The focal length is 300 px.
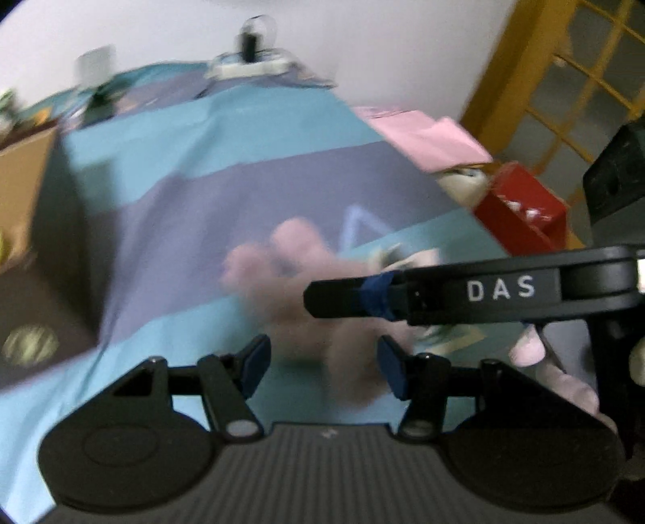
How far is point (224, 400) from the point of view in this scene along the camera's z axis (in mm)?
71

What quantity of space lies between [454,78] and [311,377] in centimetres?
127.1

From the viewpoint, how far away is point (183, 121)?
0.38 m

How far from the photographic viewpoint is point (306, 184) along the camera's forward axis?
0.34 m

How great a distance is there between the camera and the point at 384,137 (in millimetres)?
471

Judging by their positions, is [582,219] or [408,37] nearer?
[408,37]

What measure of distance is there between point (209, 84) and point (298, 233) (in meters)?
0.47

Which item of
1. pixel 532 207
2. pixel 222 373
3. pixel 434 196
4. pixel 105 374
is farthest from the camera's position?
pixel 532 207

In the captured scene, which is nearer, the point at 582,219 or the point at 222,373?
the point at 222,373

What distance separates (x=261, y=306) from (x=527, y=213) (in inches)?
23.74

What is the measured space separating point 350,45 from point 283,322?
82.3 cm

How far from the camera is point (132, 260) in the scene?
223mm

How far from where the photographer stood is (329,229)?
0.30 meters

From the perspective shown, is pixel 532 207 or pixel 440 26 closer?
pixel 532 207

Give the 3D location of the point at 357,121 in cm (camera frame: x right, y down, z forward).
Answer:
(4.4, -25.9, 48.6)

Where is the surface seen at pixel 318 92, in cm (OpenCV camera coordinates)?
(-2.9, -35.3, 53.2)

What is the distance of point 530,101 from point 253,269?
4.786ft

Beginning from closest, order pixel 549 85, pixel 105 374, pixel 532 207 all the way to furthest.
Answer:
pixel 105 374, pixel 532 207, pixel 549 85

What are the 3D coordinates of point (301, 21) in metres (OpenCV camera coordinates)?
(-0.076, -0.610, 0.553)

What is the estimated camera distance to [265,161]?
1.155ft

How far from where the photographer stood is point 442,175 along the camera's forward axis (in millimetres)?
674

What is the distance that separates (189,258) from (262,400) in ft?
0.45

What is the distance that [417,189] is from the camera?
1.297 ft
